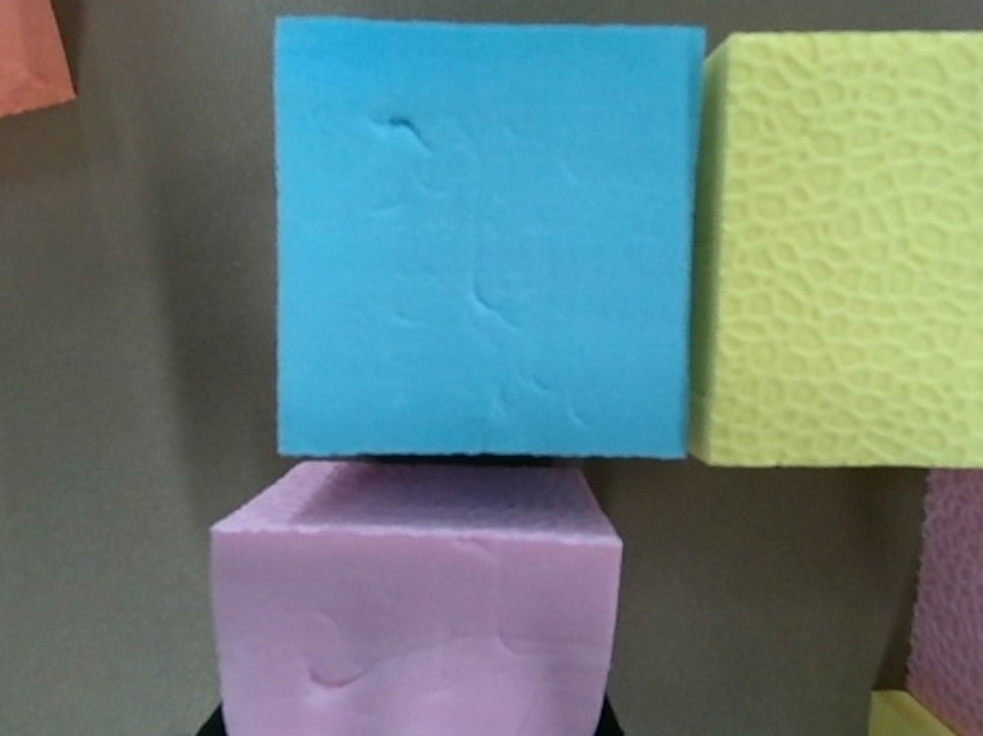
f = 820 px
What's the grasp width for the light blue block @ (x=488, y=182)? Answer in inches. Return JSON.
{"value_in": 2.2}
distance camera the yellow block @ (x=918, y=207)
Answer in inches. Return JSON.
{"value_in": 4.3}
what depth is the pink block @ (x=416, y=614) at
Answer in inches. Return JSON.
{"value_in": 4.6}
